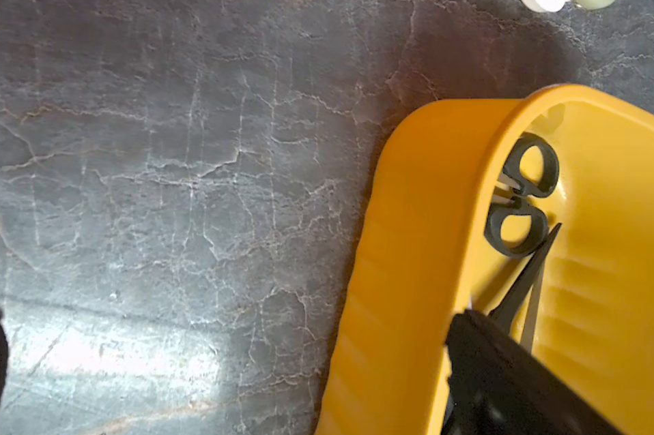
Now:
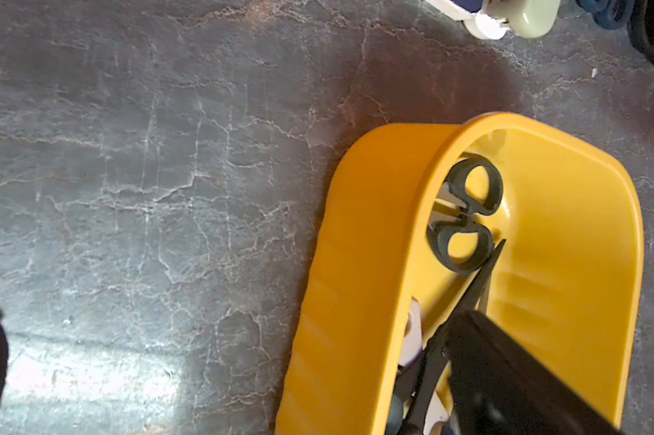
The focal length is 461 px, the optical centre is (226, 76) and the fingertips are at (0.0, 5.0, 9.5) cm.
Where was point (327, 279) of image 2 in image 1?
[376, 259]
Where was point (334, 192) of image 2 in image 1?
[381, 171]
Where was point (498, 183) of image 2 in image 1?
[554, 164]
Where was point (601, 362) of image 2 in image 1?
out of view
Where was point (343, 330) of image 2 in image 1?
[392, 312]
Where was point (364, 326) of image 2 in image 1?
[416, 308]
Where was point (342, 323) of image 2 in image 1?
[392, 304]
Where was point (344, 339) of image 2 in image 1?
[394, 320]
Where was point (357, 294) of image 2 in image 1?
[410, 275]
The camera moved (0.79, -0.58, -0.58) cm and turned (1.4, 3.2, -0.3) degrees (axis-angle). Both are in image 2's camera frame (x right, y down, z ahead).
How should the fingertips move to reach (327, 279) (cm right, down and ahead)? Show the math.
Same point in image 1: (376, 259)
Lens distortion: small
With the camera's turn undone = (376, 259) rotated by (-1.4, -3.2, 0.3) degrees = (348, 270)
Shift in x = 348 - 327 = 21 px
Pixels from centre = 348 - 226 = 122 px
Depth = (focal length × move right - pixels from centre × move ahead) / shift = (461 × 0.79 - 122 × (-0.58)) / 21 = (364.19 - (-70.76)) / 21 = 434.95 / 21 = 20.7 cm
Right of the camera ≈ 4.5 cm
Down from the camera ≈ 8.6 cm
Offset = (right, down, depth) - fingertips = (4.5, 8.6, 20.7) - (0.0, 5.0, 9.5) = (4.5, 3.6, 11.2) cm
Between the fingers? no
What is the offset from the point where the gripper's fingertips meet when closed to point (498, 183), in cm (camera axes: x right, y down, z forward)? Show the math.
Same point in image 1: (554, 164)
Lens distortion: small
With the camera's turn undone = (554, 164) rotated by (-1.4, -3.2, 0.3) degrees = (518, 174)
Shift in x = 518 - 498 = 20 px
Pixels from centre = 518 - 226 = 292 px
Depth = (focal length × move right - pixels from centre × move ahead) / shift = (461 × 0.79 - 292 × (-0.58)) / 20 = (364.19 - (-169.36)) / 20 = 533.55 / 20 = 26.7 cm
Right of the camera ≈ 15.8 cm
Down from the camera ≈ 5.8 cm
Offset = (right, down, depth) - fingertips = (15.8, 5.8, 26.7) - (0.0, 5.0, 9.5) = (15.8, 0.8, 17.2) cm
Between the fingers? no
